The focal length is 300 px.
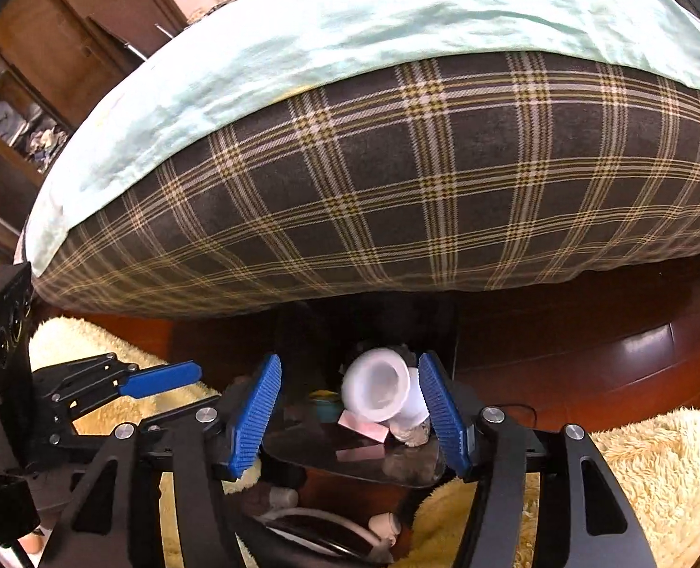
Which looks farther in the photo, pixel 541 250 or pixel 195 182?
pixel 541 250

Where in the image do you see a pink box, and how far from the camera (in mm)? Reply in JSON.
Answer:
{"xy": [363, 427], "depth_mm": 393}

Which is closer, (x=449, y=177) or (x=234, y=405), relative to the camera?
(x=234, y=405)

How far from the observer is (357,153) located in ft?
0.324

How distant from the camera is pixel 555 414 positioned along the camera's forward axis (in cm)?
36.6

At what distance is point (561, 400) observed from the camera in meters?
0.371

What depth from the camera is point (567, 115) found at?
7.1 centimetres

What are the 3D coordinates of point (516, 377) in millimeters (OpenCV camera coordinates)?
(273, 153, 410)

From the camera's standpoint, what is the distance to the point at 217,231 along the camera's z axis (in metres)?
0.137

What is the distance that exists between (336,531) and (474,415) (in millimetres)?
418

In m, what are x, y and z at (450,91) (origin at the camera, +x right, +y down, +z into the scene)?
(0.033, -0.063, 0.078)

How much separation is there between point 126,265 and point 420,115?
0.210 m

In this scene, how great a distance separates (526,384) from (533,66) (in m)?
0.471

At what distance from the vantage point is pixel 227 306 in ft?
0.826

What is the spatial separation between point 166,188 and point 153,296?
5.82 inches

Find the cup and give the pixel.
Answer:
(379, 385)

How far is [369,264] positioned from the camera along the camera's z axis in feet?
0.503

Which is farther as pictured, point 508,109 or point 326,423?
point 326,423

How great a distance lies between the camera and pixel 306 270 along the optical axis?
16.5 centimetres
